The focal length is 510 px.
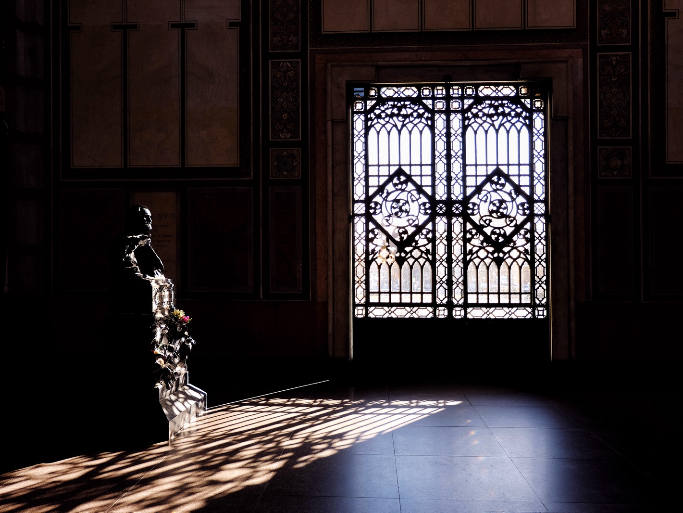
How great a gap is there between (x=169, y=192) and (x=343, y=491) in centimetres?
432

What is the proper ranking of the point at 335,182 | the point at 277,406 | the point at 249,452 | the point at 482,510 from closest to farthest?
1. the point at 482,510
2. the point at 249,452
3. the point at 277,406
4. the point at 335,182

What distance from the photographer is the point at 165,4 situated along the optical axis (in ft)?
19.3

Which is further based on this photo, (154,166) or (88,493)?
(154,166)

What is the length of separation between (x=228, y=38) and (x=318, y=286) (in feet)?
9.94

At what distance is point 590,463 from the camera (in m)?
2.88

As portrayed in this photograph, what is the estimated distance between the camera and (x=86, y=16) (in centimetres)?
594

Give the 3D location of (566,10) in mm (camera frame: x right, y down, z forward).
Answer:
(2506, -2734, 5682)

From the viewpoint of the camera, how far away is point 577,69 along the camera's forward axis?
5.66 metres

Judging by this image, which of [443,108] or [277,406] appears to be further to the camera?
[443,108]

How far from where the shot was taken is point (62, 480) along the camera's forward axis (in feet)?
8.67

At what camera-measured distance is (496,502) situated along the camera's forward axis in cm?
241

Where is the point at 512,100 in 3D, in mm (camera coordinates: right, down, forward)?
(1955, -1787, 5836)

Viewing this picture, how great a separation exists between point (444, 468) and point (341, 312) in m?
3.01

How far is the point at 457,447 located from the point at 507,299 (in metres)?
2.96

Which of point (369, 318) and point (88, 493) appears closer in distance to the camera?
point (88, 493)

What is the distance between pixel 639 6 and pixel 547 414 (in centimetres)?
463

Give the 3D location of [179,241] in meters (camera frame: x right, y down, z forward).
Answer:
(-1.87, -0.17, 5.83)

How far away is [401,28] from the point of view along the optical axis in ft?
18.9

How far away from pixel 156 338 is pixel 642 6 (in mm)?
6043

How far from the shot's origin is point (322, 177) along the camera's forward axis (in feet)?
18.9

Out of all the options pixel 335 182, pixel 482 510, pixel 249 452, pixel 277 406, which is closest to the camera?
pixel 482 510

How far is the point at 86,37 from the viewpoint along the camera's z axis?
234 inches
